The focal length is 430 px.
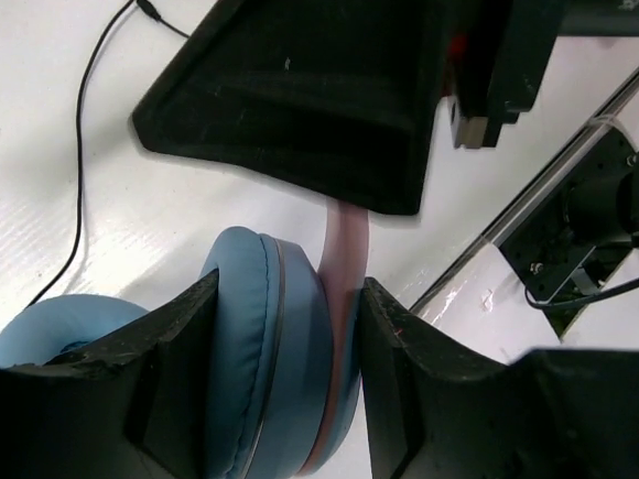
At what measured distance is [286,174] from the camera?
11.3 centimetres

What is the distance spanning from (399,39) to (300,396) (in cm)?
9.3

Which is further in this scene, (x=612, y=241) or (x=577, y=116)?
(x=577, y=116)

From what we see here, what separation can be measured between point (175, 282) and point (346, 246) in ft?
0.752

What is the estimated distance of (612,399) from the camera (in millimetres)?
33

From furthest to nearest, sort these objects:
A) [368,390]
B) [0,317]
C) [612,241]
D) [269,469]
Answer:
1. [612,241]
2. [0,317]
3. [269,469]
4. [368,390]

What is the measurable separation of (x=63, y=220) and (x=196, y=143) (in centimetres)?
23.6

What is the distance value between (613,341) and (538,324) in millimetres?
101

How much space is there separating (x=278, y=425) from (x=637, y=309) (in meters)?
0.492

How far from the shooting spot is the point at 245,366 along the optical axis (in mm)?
110

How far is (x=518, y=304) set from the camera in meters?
0.411

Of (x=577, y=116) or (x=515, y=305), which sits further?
(x=577, y=116)

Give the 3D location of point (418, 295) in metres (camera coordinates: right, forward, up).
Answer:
(0.087, 0.384, -0.049)

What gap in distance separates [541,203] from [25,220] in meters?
0.438

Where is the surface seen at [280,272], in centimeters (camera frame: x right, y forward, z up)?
(-1.2, 13.0, -1.0)

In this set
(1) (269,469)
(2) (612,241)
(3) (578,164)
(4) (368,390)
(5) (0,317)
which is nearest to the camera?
(4) (368,390)

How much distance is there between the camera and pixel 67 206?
303 millimetres

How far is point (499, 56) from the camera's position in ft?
0.298

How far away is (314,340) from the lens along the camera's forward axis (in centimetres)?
12.5

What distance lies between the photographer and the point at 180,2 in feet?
1.095

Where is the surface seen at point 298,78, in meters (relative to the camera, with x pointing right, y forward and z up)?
(-0.005, 0.101, 0.038)

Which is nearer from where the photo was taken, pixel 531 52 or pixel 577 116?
pixel 531 52

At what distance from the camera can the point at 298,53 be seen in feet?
0.320
